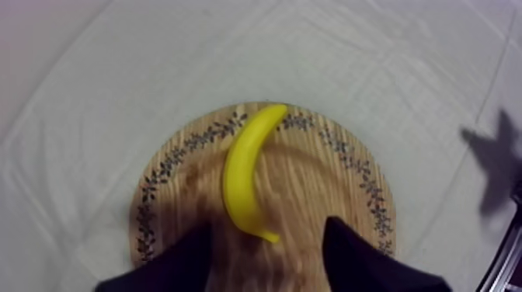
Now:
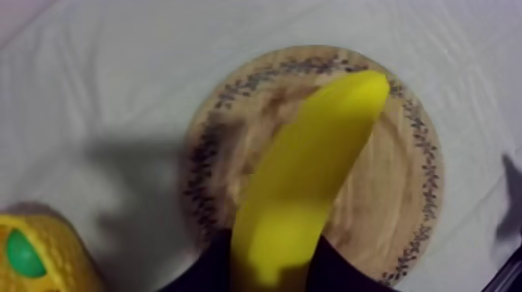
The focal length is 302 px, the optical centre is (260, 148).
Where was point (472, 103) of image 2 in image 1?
[402, 94]
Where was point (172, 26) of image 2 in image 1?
[91, 139]
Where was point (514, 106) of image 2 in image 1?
[455, 72]
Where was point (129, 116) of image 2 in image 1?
[83, 227]
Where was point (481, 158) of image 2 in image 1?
[433, 145]
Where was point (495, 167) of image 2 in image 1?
[453, 147]
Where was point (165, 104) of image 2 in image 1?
[106, 209]
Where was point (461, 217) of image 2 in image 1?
[429, 214]
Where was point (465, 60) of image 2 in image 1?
[380, 53]
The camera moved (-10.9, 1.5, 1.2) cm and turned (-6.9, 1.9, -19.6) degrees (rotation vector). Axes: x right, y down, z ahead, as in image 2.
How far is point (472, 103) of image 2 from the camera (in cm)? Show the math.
Match in image 1: (402, 94)
Lens distortion: too large to triangulate
Estimated depth ≈ 35.5 cm
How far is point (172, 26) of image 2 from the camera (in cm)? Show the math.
Match in image 1: (91, 139)
Lens distortion: too large to triangulate
Estimated depth ≈ 33.2 cm
